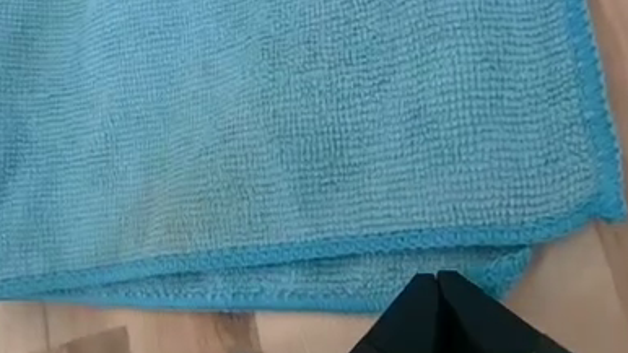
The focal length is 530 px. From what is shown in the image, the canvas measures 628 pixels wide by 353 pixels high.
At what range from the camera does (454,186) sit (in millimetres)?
115

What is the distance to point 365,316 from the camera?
12.5 centimetres

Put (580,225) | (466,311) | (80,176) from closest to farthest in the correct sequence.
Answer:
(466,311) < (580,225) < (80,176)

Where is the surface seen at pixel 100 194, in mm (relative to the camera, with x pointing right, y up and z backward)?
(-63, -6, -166)

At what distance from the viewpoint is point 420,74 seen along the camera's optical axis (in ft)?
0.407

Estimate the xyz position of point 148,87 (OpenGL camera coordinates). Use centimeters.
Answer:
(-4.8, 2.6, -16.5)

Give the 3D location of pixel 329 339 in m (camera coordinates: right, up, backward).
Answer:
(0.004, -0.040, -0.128)

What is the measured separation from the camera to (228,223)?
0.143 meters

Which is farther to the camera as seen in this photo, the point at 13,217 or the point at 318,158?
the point at 13,217

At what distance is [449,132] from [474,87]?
0.038 ft

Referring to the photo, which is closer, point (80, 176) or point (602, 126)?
point (602, 126)

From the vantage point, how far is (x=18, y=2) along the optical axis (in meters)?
0.195

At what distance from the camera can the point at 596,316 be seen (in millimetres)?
101

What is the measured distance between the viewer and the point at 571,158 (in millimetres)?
106

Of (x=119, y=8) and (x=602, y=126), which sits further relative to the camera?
(x=119, y=8)

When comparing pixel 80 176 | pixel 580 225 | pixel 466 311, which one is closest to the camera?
pixel 466 311

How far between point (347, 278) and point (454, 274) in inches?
1.30

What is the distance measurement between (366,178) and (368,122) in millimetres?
14

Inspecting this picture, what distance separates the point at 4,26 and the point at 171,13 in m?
0.067

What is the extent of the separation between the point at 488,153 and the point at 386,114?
0.027 metres

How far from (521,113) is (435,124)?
19mm

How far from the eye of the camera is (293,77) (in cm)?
14.1

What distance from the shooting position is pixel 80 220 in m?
0.167
